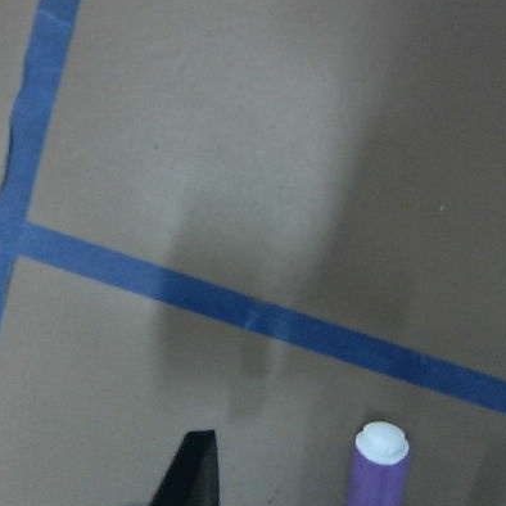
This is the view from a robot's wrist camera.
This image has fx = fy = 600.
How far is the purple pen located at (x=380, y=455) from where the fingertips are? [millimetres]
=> It measures 7 millimetres.
